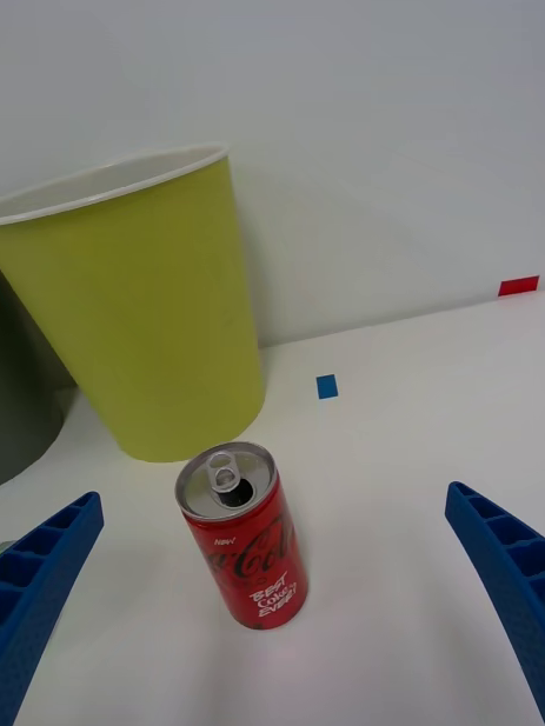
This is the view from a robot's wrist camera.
How far away does the spot at pixel column 22, row 260 sit from the point where this was shot? Round it. Spell it out.
thirty centimetres
Which is further into the scene, the spot at pixel column 170, row 371 or the spot at pixel column 518, row 717?
the spot at pixel column 170, row 371
Looking at this photo, what's the depth of the red can at column 244, row 534? Round it. Spell it out.
twenty-two centimetres
For this image, determine the depth of the spot at pixel column 487, row 305. Round it. Spell it out.
fifty-two centimetres
What is the depth value of the spot at pixel column 445, row 72? Round it. Spell it out.
forty-one centimetres
